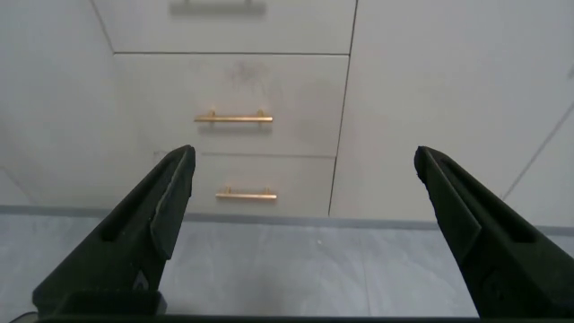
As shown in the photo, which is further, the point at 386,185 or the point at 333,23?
the point at 386,185

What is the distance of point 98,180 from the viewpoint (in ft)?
2.710

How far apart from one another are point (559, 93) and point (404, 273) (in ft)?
1.707

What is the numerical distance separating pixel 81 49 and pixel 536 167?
0.999 meters

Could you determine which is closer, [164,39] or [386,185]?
[164,39]

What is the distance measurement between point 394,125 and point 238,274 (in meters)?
0.543

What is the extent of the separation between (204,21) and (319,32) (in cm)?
20.0

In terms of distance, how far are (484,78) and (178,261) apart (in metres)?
0.841

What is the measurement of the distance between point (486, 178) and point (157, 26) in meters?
0.798

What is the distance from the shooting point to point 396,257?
31.72 inches

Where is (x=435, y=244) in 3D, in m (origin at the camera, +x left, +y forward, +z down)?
(-0.425, 0.831, 0.239)

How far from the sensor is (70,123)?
673 millimetres

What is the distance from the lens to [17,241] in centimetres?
86.1

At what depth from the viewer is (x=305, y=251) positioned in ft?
2.689

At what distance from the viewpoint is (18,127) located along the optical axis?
69.1cm

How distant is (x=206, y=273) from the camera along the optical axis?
0.783 meters

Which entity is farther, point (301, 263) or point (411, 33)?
point (301, 263)

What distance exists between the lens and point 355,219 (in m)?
0.881

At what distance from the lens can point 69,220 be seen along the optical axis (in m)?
0.916

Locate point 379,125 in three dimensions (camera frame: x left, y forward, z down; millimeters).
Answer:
(-200, 627, -76)

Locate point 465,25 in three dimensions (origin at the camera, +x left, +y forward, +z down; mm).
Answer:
(-298, 485, -225)
